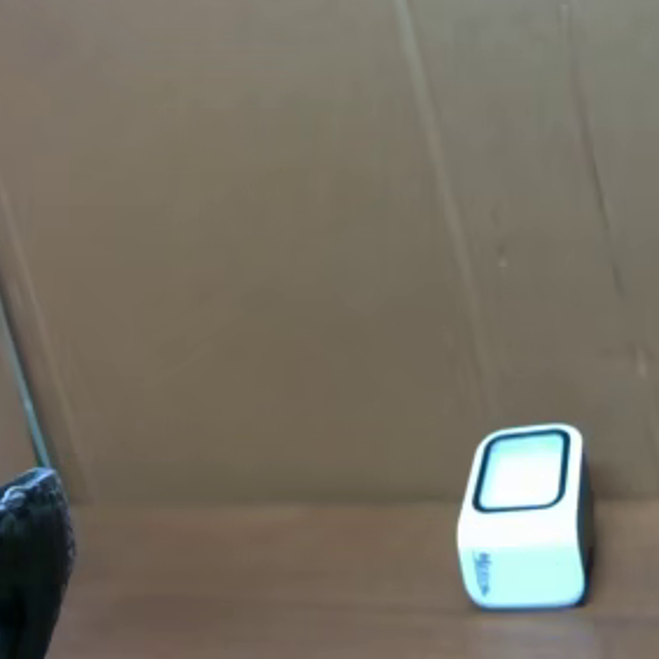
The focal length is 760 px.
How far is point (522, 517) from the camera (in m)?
0.546
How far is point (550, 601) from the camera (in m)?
0.533
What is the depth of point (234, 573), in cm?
70.5
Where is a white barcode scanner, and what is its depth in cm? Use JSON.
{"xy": [529, 498], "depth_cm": 56.2}
